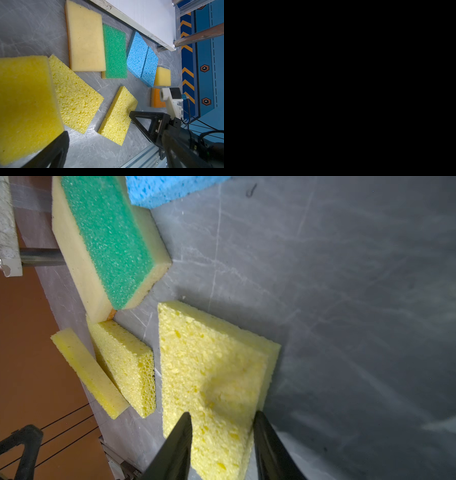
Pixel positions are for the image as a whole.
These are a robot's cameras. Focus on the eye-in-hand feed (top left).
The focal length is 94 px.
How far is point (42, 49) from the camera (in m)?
0.15
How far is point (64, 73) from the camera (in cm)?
15.8
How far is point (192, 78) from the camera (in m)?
0.65
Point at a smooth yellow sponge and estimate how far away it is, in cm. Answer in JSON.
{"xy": [18, 104], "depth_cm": 10.8}
